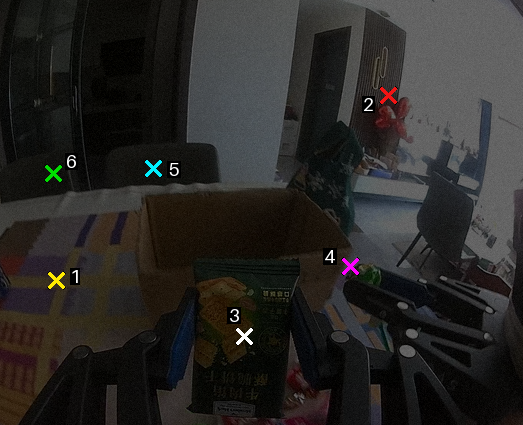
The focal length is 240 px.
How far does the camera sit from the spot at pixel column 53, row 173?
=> 59.0 cm
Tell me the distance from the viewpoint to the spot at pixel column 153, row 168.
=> 66.6 cm
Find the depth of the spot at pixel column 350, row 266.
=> 45.5 cm
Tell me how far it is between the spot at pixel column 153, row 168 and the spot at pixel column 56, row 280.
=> 45.5 cm
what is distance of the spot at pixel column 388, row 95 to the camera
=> 223.6 cm
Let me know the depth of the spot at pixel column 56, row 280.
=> 29.1 cm
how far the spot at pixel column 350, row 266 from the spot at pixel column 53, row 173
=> 97.0 cm
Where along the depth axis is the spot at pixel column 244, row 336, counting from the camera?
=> 9.6 cm
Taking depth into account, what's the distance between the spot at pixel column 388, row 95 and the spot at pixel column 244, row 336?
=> 299.3 cm
